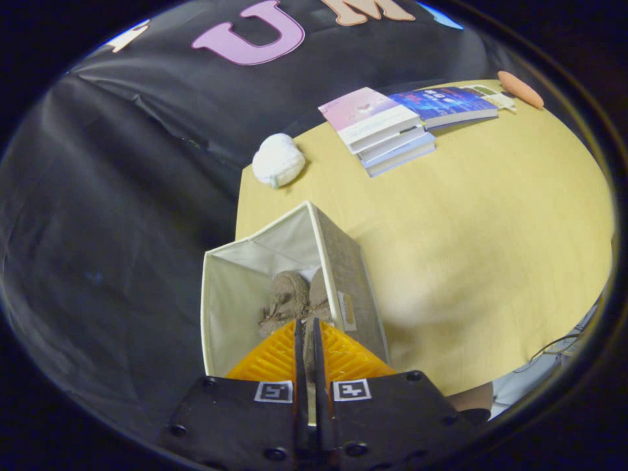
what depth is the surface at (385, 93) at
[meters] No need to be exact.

0.58 m

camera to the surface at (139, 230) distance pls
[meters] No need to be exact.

0.43 m

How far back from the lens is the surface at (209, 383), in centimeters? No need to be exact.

6 cm

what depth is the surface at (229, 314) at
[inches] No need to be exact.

11 in

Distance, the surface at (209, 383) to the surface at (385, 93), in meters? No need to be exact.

0.90 m

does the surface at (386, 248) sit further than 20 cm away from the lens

Yes

